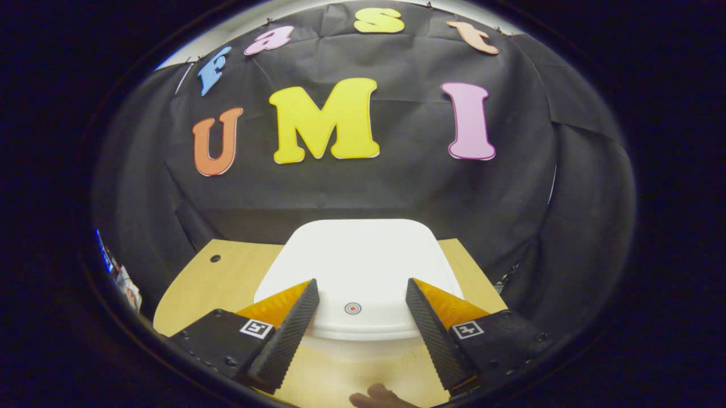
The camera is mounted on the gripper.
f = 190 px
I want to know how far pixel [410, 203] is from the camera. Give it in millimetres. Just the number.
592

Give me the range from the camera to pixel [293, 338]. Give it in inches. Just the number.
3.0

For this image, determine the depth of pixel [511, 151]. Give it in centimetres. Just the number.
46.1

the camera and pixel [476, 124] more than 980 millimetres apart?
No

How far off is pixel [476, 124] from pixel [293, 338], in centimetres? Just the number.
66.4

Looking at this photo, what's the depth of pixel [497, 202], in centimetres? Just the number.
55.7

